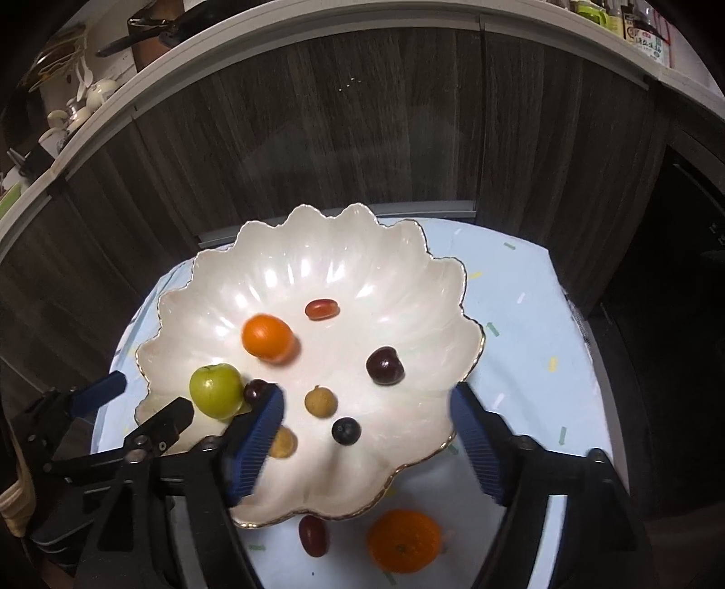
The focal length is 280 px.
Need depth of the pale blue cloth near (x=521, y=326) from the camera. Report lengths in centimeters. Around 22.8 cm.
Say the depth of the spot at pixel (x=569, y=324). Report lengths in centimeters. I'd estimate 21.3 cm.
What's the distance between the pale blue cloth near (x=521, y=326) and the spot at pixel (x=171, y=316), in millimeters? I'd say 334 mm.
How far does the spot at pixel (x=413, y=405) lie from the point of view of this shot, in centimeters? Maybe 18.9 cm.
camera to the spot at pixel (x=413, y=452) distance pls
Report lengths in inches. Depth: 5.6 in.
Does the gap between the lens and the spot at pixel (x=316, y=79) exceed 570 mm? No
